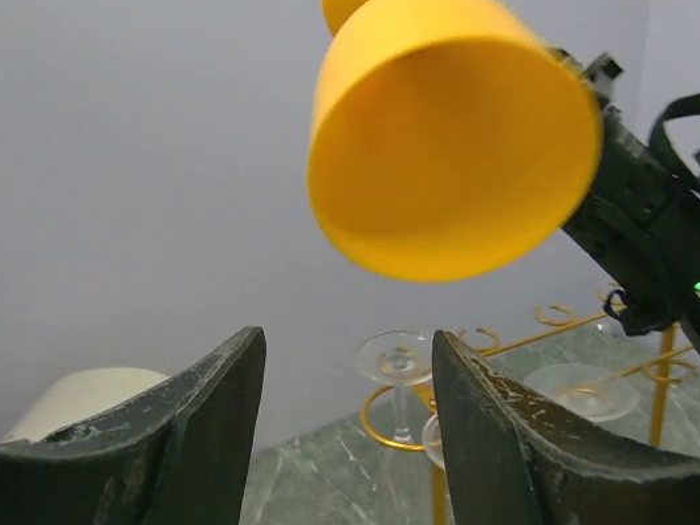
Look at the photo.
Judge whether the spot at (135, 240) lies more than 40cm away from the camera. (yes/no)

Yes.

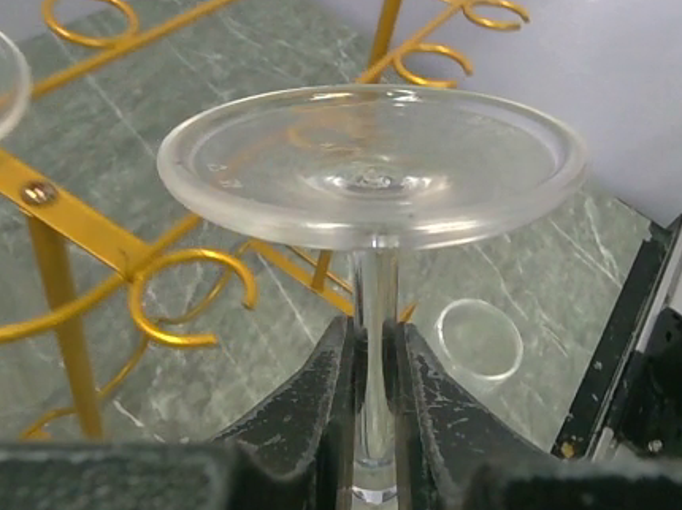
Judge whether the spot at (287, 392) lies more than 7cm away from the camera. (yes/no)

Yes.

